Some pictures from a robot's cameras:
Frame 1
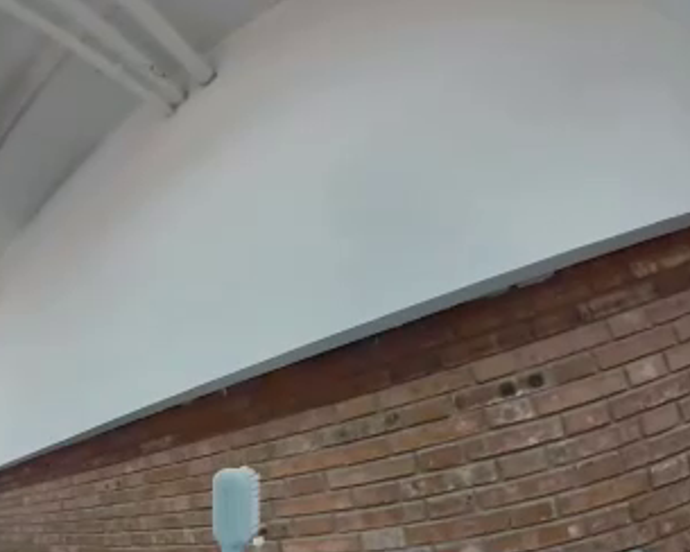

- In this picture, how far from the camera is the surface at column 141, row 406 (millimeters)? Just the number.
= 942
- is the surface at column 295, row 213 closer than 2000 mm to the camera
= Yes
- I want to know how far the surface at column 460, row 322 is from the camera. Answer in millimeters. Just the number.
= 933
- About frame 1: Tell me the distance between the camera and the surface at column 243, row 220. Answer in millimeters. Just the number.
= 1100
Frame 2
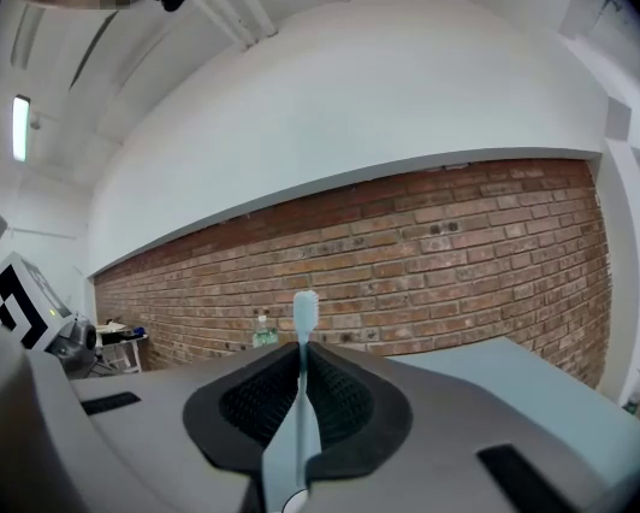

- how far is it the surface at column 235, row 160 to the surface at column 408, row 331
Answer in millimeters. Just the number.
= 1029
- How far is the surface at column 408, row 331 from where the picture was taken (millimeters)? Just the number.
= 636
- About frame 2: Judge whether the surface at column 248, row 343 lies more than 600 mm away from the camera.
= Yes
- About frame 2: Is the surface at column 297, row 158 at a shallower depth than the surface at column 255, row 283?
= Yes
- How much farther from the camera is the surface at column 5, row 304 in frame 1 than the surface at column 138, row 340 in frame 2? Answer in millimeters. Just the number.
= 602
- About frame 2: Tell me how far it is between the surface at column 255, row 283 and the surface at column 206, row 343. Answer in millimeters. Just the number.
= 531
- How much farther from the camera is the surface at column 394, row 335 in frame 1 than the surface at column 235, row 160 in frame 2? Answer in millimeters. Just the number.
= 236
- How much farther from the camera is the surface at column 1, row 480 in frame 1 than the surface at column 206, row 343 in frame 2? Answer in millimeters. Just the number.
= 335
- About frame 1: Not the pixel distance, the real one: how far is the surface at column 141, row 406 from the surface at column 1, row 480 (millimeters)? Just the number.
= 1810
